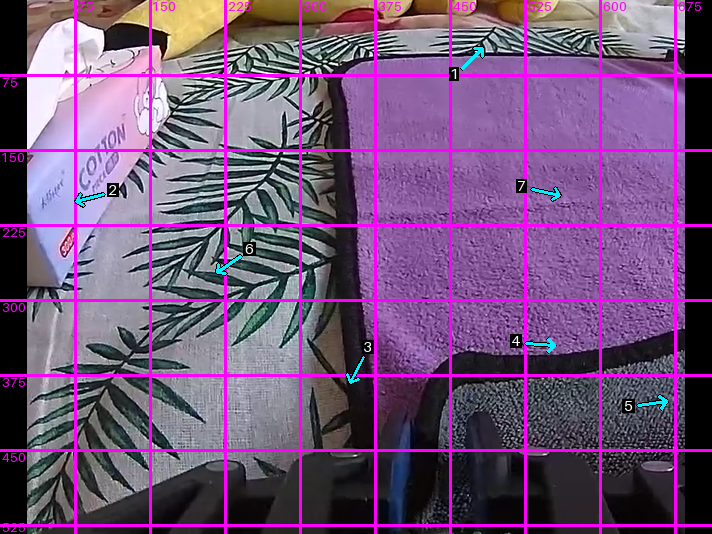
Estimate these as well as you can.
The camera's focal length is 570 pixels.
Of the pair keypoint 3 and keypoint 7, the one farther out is keypoint 7.
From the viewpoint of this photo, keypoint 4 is 19.4 cm away.
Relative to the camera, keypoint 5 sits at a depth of 15.8 cm.
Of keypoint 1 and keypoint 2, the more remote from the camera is keypoint 1.
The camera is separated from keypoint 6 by 23.7 cm.
